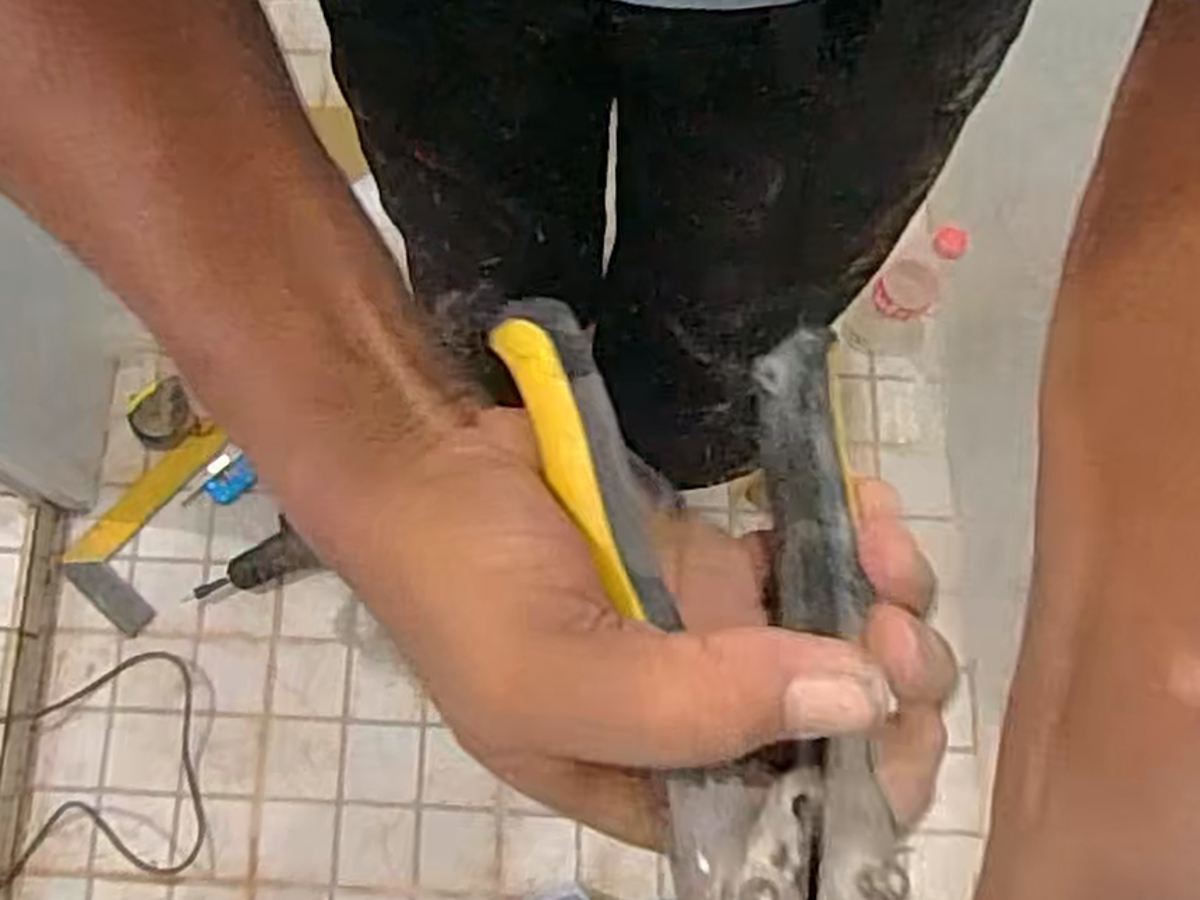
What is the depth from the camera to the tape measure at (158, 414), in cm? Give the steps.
Edges: (132, 432), (188, 395)
Real span across the view ≈ 7.9 cm
Apparent span = √((188 − 132)² + (432 − 395)²) = 67 px
Focal length ≈ 1050 px
Distance = focal length × real span ÷ apparent span = 1050 × 7.9 ÷ 67 = 123.8 cm
